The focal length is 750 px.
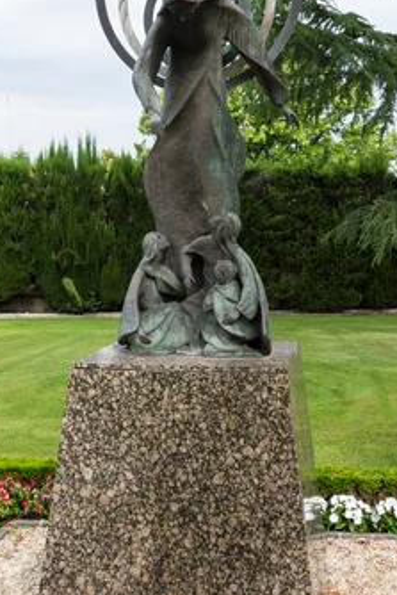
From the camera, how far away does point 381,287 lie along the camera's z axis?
48.3 feet

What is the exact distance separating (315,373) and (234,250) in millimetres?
5544

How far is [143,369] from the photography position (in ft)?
10.0

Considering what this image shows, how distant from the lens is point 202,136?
135 inches

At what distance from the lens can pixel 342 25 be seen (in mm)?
9969

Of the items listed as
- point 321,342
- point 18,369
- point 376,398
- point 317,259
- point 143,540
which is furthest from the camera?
point 317,259

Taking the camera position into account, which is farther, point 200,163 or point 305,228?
point 305,228

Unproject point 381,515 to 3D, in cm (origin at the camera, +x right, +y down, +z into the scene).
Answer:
(109, 129, 464)

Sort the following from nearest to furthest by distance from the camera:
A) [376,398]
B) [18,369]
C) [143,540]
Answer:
[143,540] < [376,398] < [18,369]

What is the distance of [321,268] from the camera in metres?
14.5

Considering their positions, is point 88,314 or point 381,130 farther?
point 88,314

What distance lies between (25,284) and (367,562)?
12069mm

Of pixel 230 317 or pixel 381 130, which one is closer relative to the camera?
pixel 230 317

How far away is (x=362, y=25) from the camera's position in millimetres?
9939

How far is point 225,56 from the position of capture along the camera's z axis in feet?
13.9

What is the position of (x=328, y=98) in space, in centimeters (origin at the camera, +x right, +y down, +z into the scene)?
(189, -289, 1084)

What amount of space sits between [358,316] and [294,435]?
11743 millimetres

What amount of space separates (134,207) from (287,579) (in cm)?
1212

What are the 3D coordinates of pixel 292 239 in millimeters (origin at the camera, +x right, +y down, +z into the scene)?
(1813, -1123, 14538)

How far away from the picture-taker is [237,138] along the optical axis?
3641 millimetres

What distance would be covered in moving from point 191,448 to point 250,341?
0.54 meters

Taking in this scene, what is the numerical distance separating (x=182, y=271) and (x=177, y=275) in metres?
0.04

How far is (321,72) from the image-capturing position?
10.4 metres
